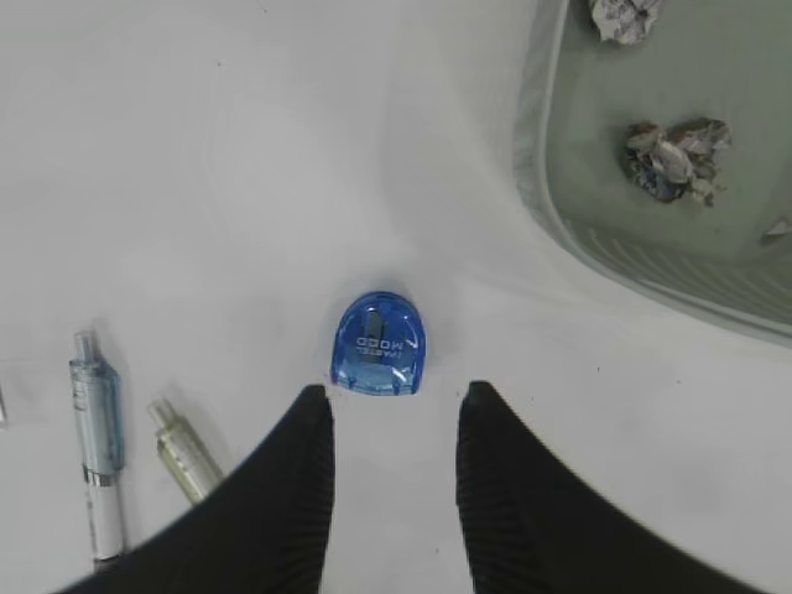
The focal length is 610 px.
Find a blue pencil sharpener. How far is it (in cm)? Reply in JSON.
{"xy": [380, 337], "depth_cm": 23.7}
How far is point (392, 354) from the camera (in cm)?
23.8
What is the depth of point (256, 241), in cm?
24.7
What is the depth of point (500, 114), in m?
0.24
